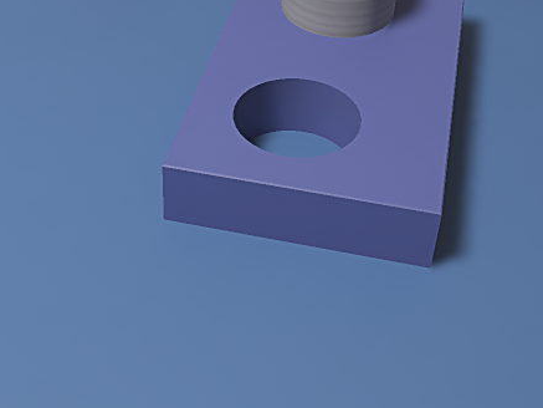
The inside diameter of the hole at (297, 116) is 46 mm.
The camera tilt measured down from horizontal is 43 degrees.
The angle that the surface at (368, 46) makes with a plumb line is 90 degrees.
